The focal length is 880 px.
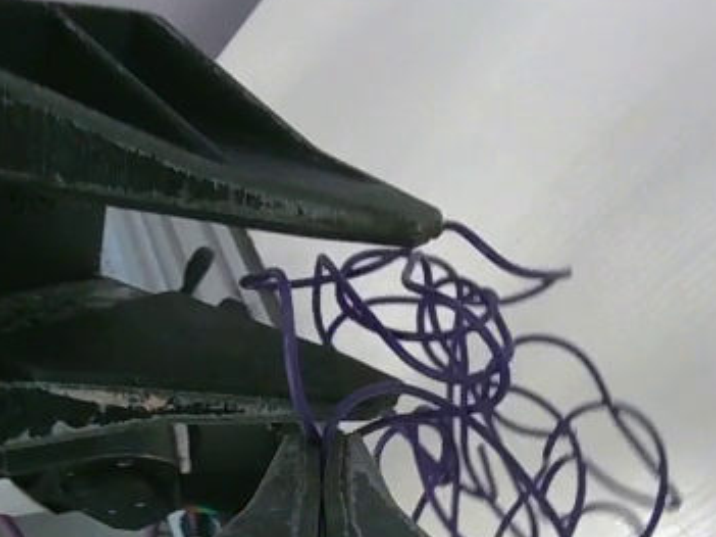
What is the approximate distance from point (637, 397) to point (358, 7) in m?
0.296

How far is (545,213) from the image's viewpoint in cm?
40.5

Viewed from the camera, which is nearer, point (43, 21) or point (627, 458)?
point (43, 21)

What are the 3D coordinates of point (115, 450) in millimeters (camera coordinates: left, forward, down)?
(101, 359, 76)

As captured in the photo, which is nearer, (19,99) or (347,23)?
(19,99)

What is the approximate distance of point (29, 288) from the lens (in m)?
0.177

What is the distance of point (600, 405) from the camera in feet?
1.177

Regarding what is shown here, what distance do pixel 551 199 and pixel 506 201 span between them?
25mm

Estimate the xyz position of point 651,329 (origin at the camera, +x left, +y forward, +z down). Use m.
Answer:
(-0.117, 0.354, 0.025)

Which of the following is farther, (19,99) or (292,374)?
(292,374)

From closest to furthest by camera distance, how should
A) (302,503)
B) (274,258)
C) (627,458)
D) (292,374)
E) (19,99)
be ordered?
(302,503)
(19,99)
(292,374)
(627,458)
(274,258)

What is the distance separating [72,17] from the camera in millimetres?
166

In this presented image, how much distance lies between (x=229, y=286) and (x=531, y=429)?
0.224 metres

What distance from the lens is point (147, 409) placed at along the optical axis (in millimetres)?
148

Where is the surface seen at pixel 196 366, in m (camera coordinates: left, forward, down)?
(0.029, 0.157, 0.018)

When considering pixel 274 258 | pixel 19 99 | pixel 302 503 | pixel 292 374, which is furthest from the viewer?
pixel 274 258

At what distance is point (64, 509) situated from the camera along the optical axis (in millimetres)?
375

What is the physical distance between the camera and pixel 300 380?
6.08 inches

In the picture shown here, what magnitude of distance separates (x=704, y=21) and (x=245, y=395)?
0.307 metres

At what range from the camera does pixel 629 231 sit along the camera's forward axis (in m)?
0.374

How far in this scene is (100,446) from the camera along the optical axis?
0.359 m

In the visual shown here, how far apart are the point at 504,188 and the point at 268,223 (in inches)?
11.62
